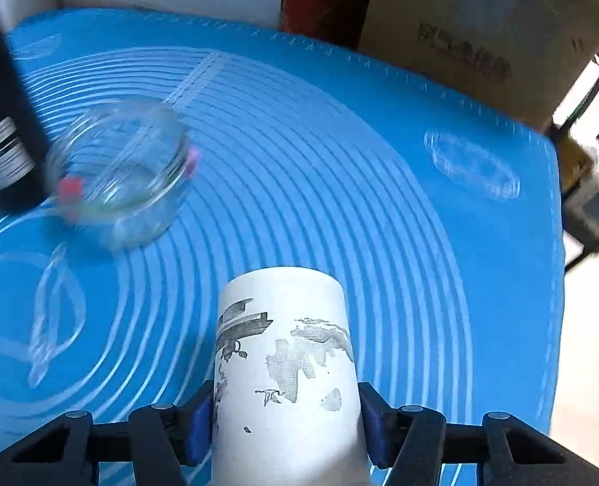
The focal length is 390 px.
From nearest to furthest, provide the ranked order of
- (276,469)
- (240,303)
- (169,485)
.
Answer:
(169,485) < (276,469) < (240,303)

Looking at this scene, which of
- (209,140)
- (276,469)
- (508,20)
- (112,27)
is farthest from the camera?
(112,27)

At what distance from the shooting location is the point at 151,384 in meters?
0.19

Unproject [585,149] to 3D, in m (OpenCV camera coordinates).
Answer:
(0.386, -0.144, 0.423)

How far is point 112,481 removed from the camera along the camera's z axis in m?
0.16

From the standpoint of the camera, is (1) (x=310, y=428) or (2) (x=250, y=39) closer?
(1) (x=310, y=428)

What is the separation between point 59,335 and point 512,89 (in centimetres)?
46.6

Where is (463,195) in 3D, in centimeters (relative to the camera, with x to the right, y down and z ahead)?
(12.5, -3.9, 28.2)

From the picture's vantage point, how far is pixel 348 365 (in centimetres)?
11.7

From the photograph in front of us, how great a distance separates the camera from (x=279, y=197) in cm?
25.8

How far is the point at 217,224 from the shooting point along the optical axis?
0.24m

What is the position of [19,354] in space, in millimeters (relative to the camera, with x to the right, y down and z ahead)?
(-167, 60, 183)

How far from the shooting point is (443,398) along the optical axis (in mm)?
201

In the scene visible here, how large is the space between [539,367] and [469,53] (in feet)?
1.06

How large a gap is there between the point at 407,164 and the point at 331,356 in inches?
8.32

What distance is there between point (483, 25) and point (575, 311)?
0.78 m

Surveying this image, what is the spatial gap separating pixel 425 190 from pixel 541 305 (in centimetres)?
12.0

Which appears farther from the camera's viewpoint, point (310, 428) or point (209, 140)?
point (209, 140)

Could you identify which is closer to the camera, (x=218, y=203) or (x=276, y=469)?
(x=276, y=469)

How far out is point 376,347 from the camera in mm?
213

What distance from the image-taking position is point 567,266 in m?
0.54

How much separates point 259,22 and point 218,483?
0.41m

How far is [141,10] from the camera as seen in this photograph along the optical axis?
1.271 ft
